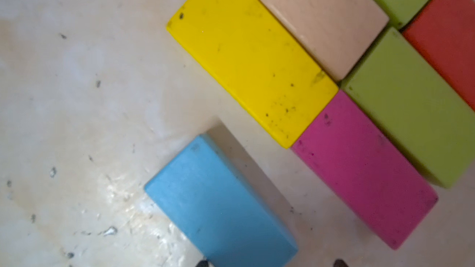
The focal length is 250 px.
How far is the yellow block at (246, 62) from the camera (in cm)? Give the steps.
Actual size ≈ 3.0 cm
Opposite edges: (223, 86), (283, 27)
Size in the image = √((283 - 223)² + (86 - 27)²) = 84 px
Distance = focal length · actual size / size in the image = 250 · 3.0 / 84 = 8.9 cm
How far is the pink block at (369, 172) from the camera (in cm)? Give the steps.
Actual size ≈ 5.9 cm
Opposite edges: (315, 118), (419, 222)
Size in the image = √((419 - 315)² + (222 - 118)²) = 147 px
Distance = focal length · actual size / size in the image = 250 · 5.9 / 147 = 10.0 cm
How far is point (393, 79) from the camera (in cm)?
9.6
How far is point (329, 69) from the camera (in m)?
0.094
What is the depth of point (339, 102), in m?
0.093
